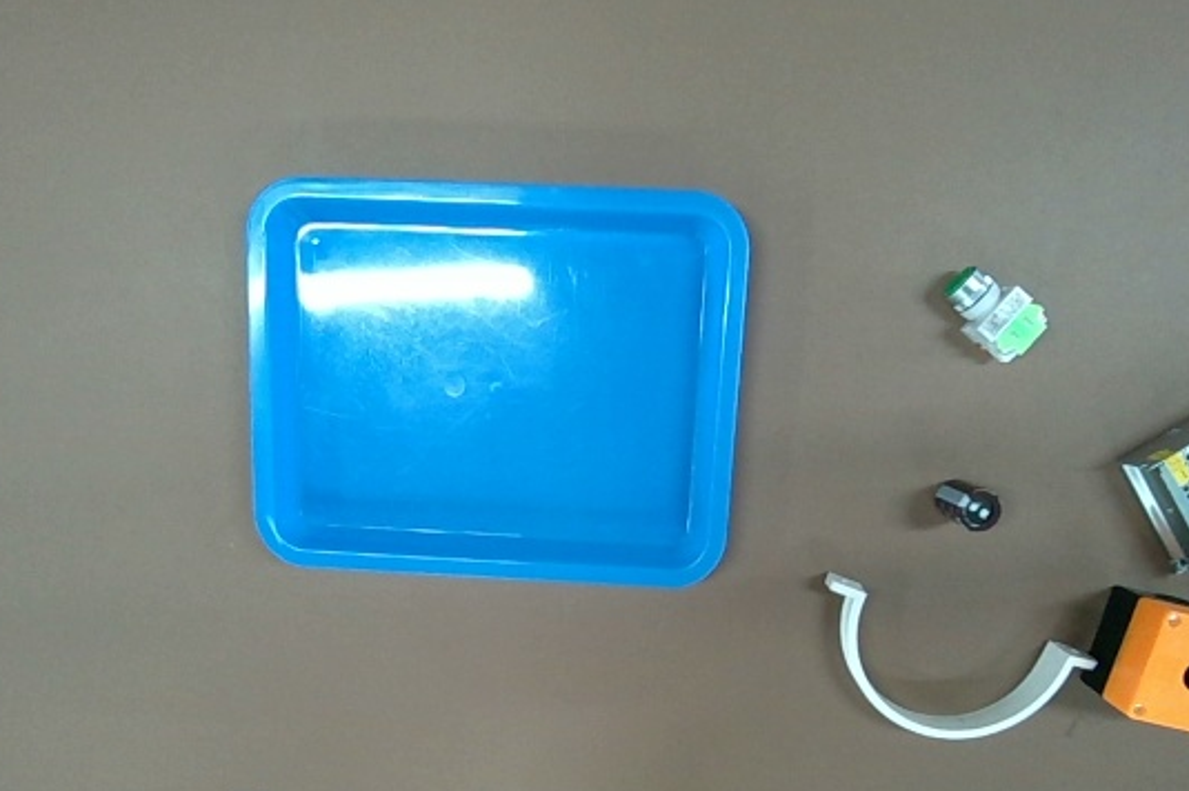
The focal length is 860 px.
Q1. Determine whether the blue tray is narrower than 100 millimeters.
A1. No.

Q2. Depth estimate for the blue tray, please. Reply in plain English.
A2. Along the camera's viewing axis, the blue tray is 604 millimeters out.

